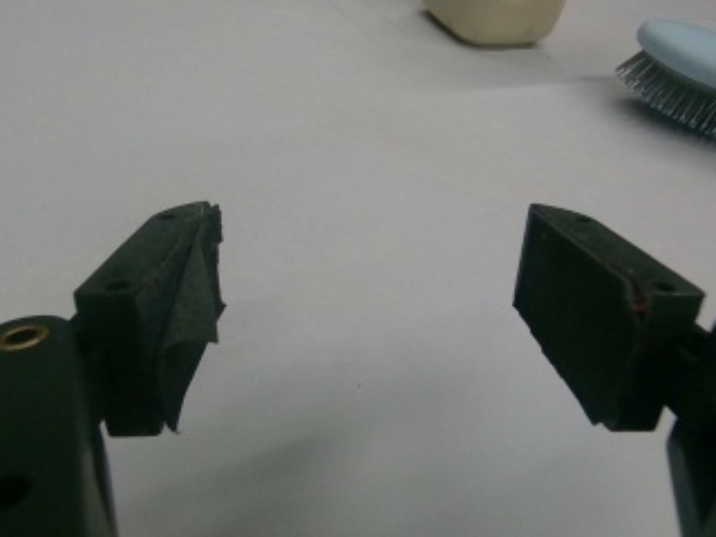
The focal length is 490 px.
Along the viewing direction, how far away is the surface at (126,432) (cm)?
7.9cm
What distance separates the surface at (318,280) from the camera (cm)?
16.7cm
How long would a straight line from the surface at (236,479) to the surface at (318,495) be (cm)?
2.1cm
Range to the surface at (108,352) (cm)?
7.3cm
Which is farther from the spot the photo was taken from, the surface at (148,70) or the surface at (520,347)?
the surface at (148,70)
